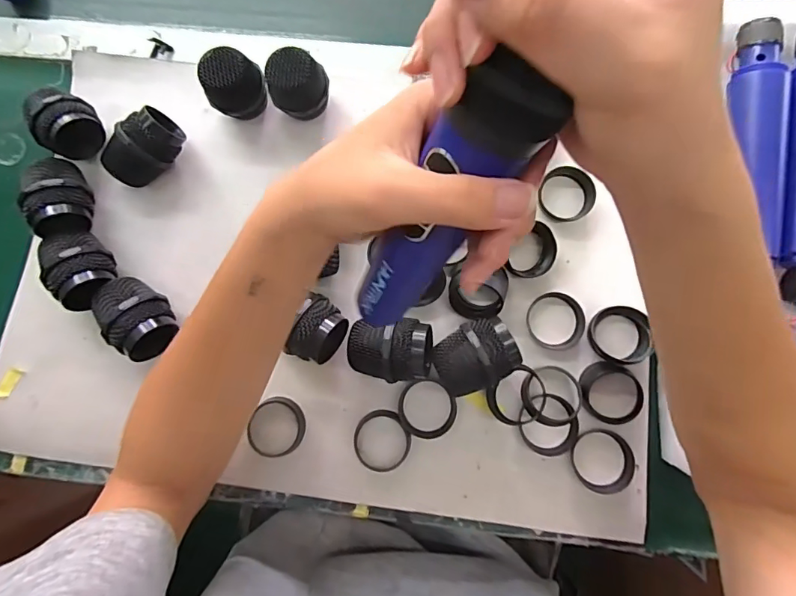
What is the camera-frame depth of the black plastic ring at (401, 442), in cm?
35.9
